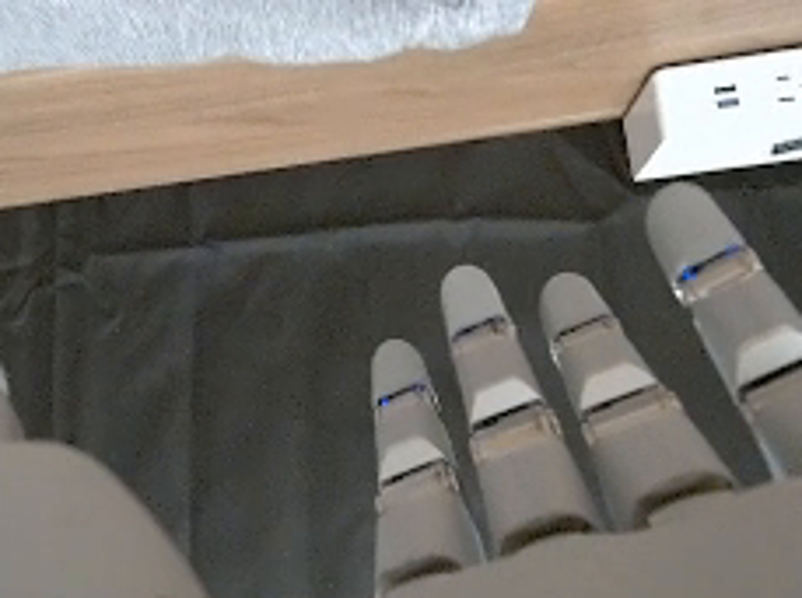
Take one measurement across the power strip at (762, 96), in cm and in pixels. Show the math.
Real span ≈ 7.0 cm
Opposite edges: (756, 53), (772, 163)
Apparent span = √((772 - 756)² + (163 - 53)²) = 111 px
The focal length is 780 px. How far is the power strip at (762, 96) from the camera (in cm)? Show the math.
Distance from the camera = focal length · real span / apparent span = 780 · 7.0 / 111 = 49.2 cm
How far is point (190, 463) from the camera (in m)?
0.527
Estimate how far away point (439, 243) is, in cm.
53.9
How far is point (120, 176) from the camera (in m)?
0.552
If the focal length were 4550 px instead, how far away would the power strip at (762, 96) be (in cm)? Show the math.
Distance from the camera = focal length · real span / apparent span = 4550 · 7.0 / 111 = 286.9 cm
